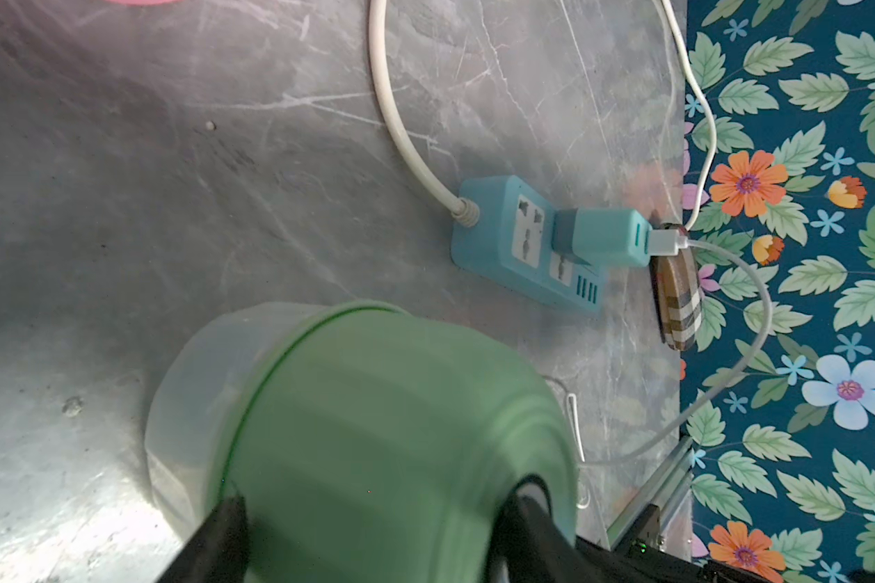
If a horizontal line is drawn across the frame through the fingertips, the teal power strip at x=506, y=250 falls above it.
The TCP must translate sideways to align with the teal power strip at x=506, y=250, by 6.6 cm to the right.
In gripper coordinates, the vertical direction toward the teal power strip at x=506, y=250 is down.
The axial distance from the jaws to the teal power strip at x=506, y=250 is 16.6 cm.
